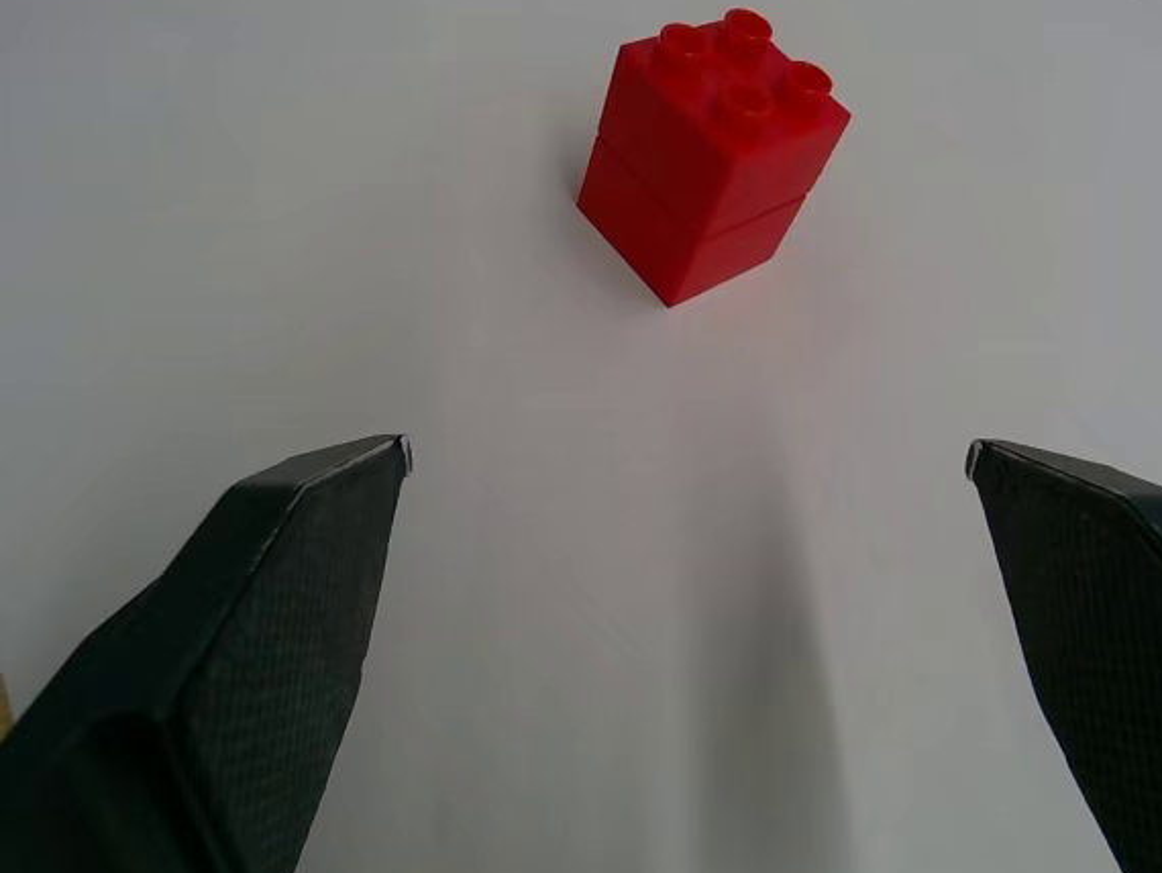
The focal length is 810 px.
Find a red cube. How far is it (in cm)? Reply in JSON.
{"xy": [714, 162], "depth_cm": 13.7}
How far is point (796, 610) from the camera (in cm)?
13.1
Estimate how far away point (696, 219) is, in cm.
14.8
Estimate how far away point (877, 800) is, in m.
0.116
